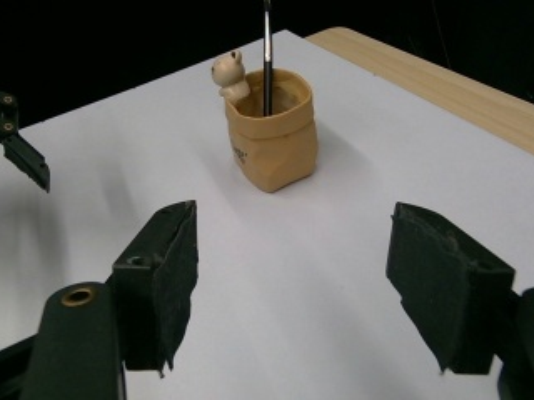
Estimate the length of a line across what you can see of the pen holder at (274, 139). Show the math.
True size ≈ 7.1 cm
Edges: (228, 136), (314, 125)
Apparent size = √((314 − 228)² + (136 − 125)²) = 87 px
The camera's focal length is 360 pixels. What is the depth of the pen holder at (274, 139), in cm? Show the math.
Distance = focal length × true size / apparent size = 360 × 7.1 / 87 = 29.4 cm
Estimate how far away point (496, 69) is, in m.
1.206
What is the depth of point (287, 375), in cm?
20.9
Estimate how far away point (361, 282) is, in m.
0.243
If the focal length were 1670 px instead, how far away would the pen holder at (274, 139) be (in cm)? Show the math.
Distance = focal length × true size / apparent size = 1670 × 7.1 / 87 = 136.3 cm
